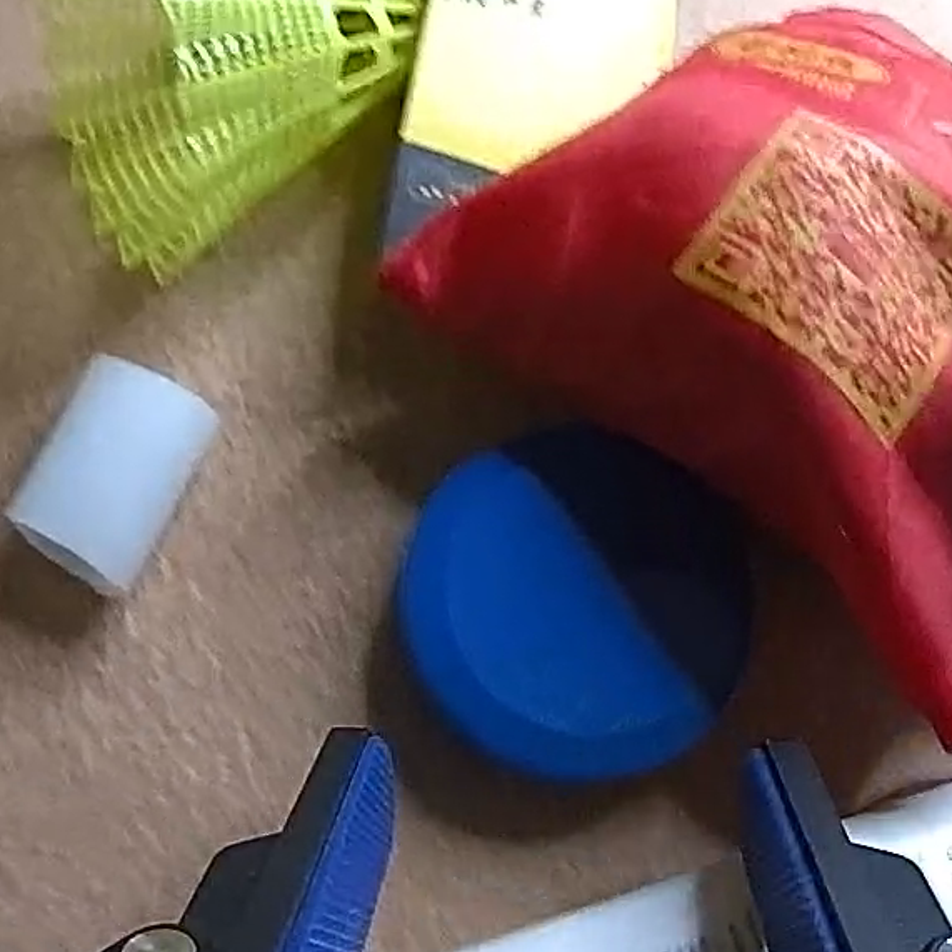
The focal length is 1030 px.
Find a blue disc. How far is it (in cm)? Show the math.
Pixel: (542, 604)
Endpoints: (418, 514), (729, 700)
Span in the image = √((729 − 418)² + (700 − 514)²) = 362 px
Real span ≈ 4.8 cm
Distance from the camera = focal length × real span ÷ span in the image = 1030 × 4.8 ÷ 362 = 13.7 cm
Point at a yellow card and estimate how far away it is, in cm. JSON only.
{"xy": [542, 17], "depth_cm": 15.9}
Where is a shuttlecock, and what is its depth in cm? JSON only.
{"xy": [212, 67], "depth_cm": 11.6}
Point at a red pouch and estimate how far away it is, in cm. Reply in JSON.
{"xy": [826, 284], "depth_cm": 12.2}
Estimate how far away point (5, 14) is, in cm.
16.2
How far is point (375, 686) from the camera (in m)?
0.14
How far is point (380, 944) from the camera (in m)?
0.12
